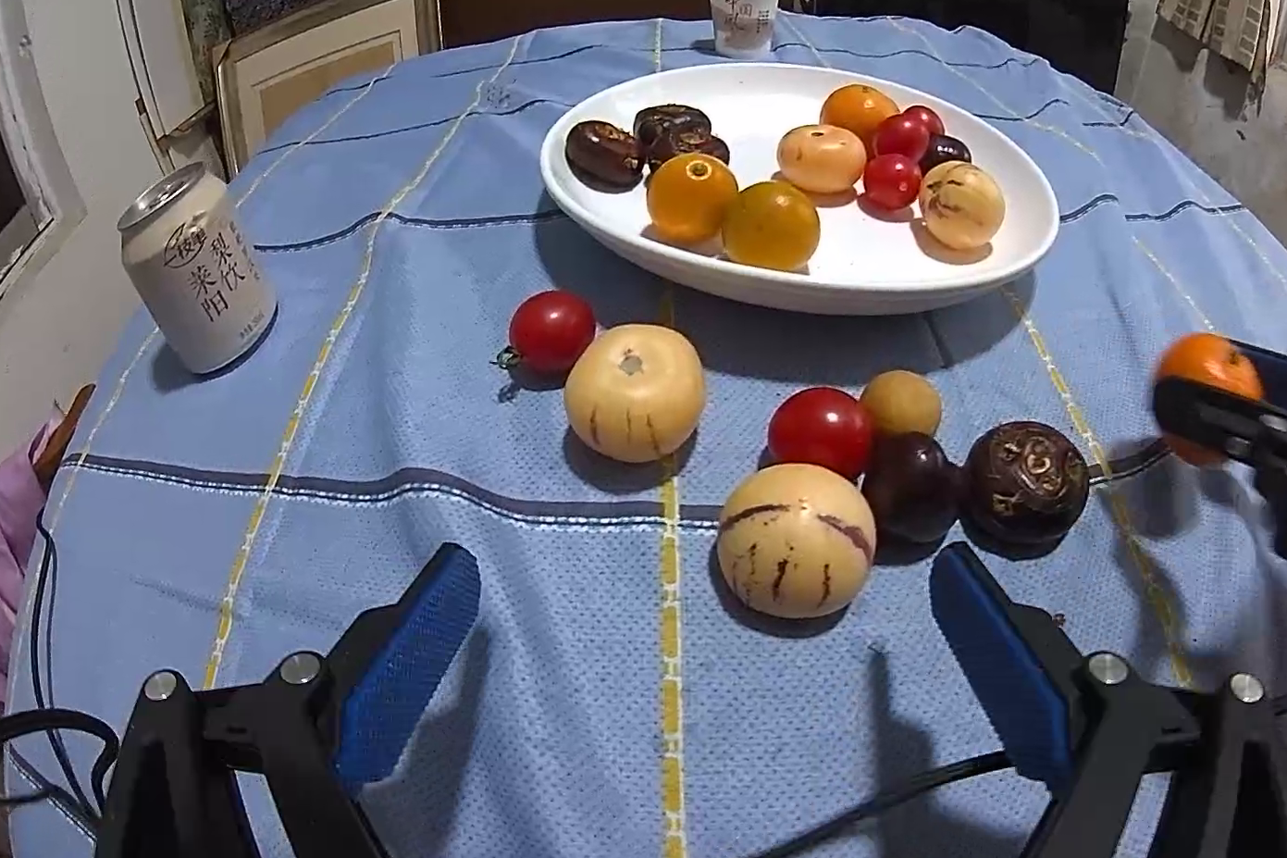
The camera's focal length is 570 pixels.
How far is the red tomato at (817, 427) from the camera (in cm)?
16.2
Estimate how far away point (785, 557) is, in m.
0.125
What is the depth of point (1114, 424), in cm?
18.3
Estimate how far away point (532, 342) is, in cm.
18.5
